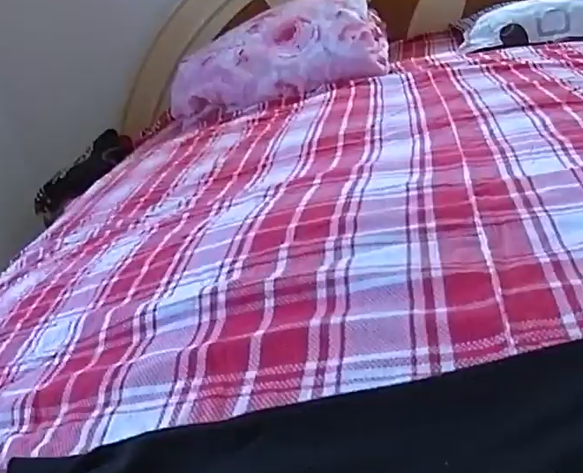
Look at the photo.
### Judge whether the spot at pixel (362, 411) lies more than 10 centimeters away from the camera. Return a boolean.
true

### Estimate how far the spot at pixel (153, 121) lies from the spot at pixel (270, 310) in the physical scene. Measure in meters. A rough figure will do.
Looks like 1.50 meters.

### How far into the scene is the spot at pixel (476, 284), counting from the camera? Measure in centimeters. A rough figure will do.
Looks like 33 centimeters.

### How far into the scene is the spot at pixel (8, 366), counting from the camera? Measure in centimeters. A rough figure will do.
Roughly 46 centimeters.

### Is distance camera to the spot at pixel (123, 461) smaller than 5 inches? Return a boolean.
false

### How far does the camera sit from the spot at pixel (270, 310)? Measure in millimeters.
That's 373 millimeters.

